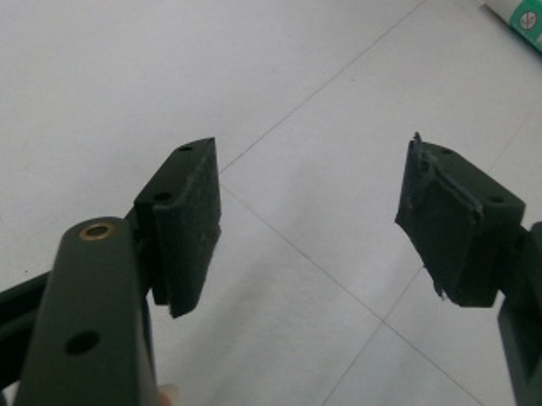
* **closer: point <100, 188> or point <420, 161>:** point <420, 161>
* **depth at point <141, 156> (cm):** 17.0
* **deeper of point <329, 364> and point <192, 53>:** point <192, 53>
